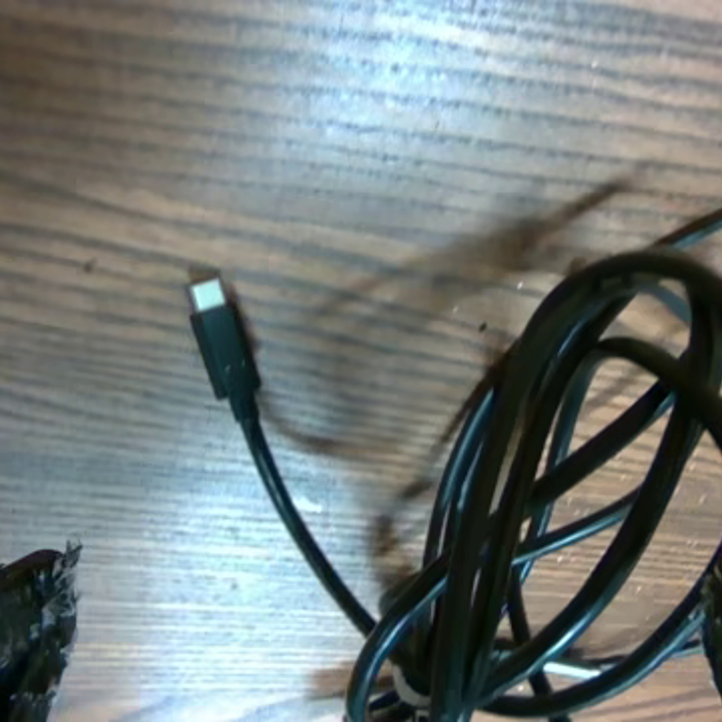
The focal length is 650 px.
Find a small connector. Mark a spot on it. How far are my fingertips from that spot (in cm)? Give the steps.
Where the fingertips would meet: pixel (392, 593), depth ≈ 9.5 cm
Small connector: pixel (217, 317), depth ≈ 16.4 cm
Forward = object depth - fingertip depth = 16.4 - 9.5 = 6.9 cm
Right of the fingertips ≈ -4.5 cm
Down from the fingertips ≈ -4.5 cm
Distance = √(forward² + right² + down²) = √(6.9² + (-4.5)² + (-4.5)²) = 9.4 cm
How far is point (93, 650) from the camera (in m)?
0.202
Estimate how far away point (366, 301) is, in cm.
17.4
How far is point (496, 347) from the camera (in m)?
0.189
